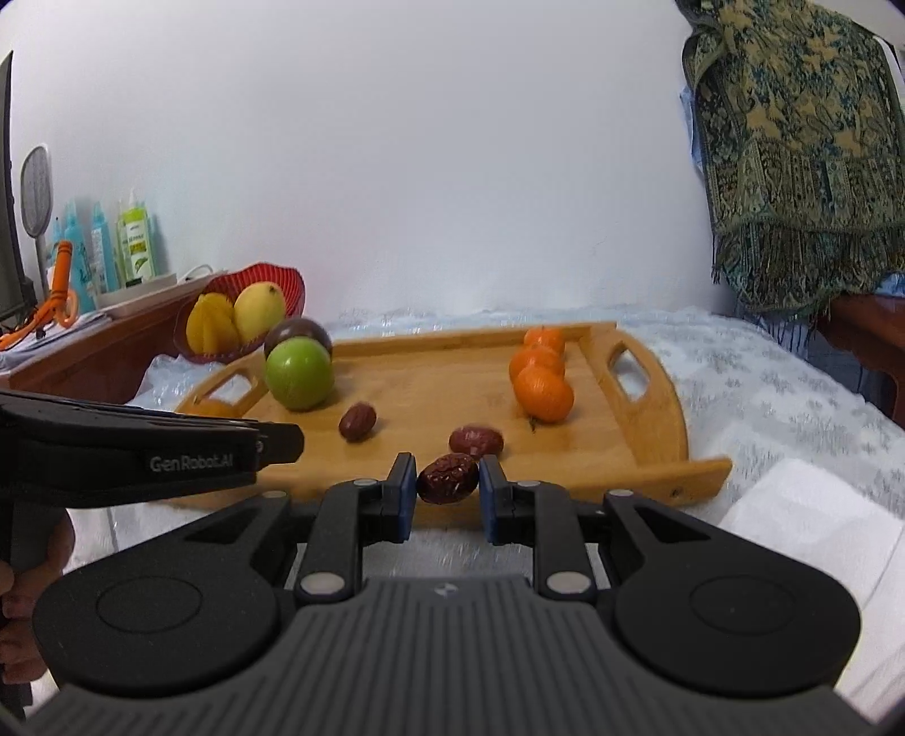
width check, the small orange at (x=544, y=394) vs 24 mm: is it wider
=> Yes
Checking: how far is the tray from my camera right now (mm)? Just the number.
=> 361
How do the green apple and the patterned scarf compare, which is closer to the camera?
=> green apple
